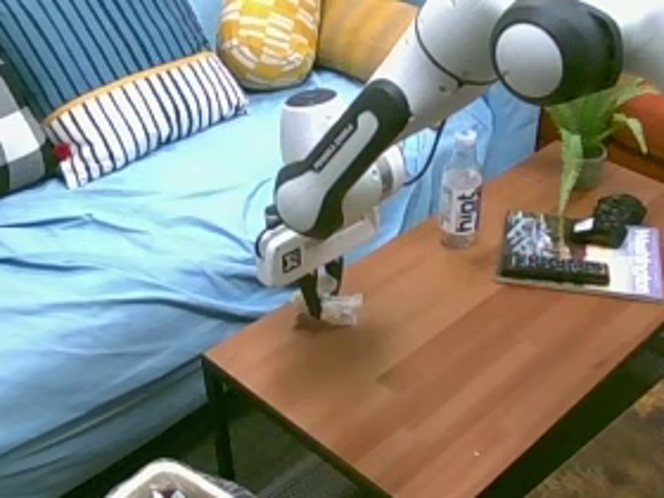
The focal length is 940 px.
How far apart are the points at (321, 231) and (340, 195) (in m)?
0.060
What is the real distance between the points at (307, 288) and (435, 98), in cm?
44.0
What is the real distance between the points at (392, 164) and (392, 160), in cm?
0.6
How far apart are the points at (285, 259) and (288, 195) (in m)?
0.173
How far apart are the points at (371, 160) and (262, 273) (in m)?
0.313
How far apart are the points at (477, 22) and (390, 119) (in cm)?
14.3
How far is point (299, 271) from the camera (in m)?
1.295
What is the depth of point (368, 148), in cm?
102.9
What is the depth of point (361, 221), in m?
1.344
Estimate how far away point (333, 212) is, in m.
1.096
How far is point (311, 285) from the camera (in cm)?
133.5
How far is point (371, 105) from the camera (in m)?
1.006
